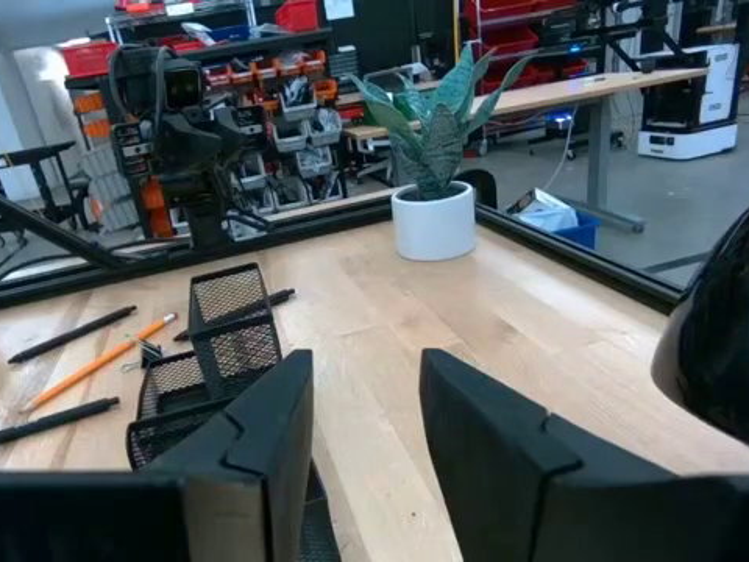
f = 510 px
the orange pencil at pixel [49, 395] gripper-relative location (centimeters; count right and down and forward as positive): -25.6, 20.2, 29.8
